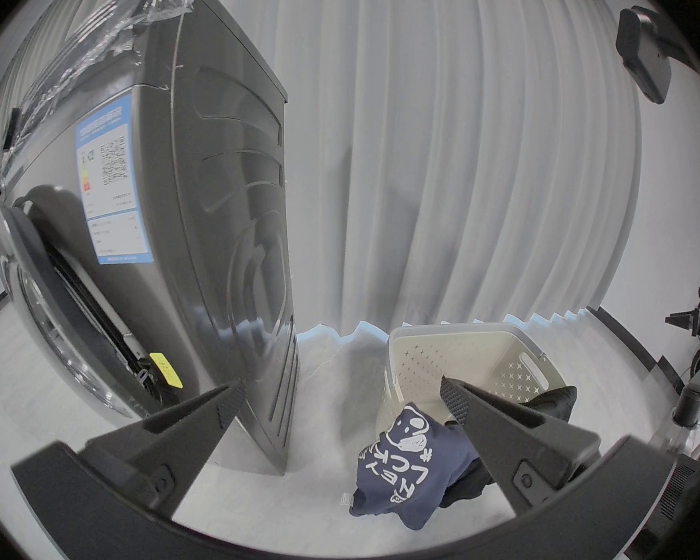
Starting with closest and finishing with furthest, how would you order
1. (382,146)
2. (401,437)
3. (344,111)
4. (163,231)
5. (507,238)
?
1. (163,231)
2. (401,437)
3. (344,111)
4. (382,146)
5. (507,238)

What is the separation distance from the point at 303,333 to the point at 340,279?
30.7cm

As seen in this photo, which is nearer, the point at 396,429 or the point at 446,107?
the point at 396,429

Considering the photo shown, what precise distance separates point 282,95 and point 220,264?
0.38 metres

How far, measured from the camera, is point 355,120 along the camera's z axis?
0.48 meters

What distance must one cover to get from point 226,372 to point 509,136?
1.01 m

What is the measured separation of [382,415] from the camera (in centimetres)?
44.9

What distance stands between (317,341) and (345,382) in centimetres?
23.2

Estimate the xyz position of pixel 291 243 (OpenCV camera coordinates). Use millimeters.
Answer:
(-192, -119, 661)

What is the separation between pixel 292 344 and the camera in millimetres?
578

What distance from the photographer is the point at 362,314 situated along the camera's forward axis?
3.025 ft

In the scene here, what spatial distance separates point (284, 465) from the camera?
1.300ft

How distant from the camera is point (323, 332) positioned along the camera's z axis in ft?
3.00

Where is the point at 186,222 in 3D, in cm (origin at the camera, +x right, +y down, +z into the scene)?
(-12.1, -4.3, 12.5)

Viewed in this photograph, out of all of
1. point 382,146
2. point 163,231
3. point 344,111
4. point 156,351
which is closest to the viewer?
point 163,231

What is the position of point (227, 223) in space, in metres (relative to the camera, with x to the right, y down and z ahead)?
(-0.127, -0.059, 0.192)

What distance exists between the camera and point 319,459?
45.4 centimetres

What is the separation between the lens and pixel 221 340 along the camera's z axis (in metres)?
0.18

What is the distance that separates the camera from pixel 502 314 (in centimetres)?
91.2

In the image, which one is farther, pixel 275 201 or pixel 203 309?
pixel 275 201

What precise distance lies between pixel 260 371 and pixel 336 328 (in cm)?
60.9

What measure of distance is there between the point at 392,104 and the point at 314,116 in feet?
0.82

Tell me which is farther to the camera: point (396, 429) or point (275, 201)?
point (275, 201)
